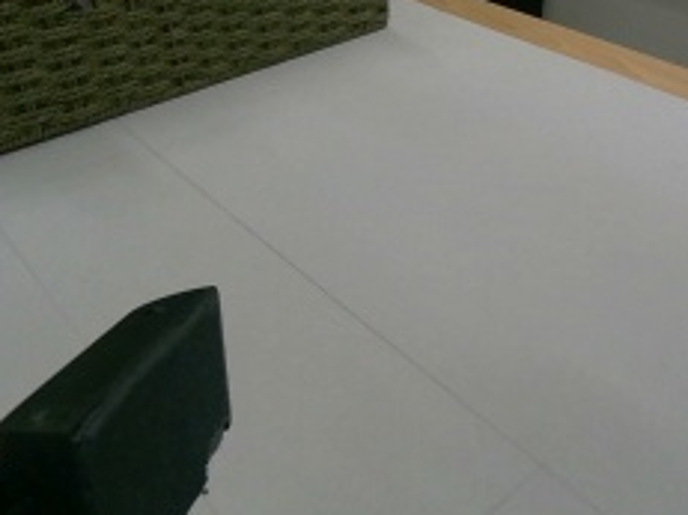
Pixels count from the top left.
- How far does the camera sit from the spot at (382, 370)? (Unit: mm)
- About 259 mm from the camera.
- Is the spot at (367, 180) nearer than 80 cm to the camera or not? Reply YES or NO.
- YES
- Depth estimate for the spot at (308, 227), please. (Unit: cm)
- About 33.6 cm from the camera.
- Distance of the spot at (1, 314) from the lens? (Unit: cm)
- 30.2 cm or so.
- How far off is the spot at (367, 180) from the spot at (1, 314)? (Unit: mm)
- Around 186 mm, point to point.
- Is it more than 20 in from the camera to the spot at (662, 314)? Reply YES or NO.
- NO
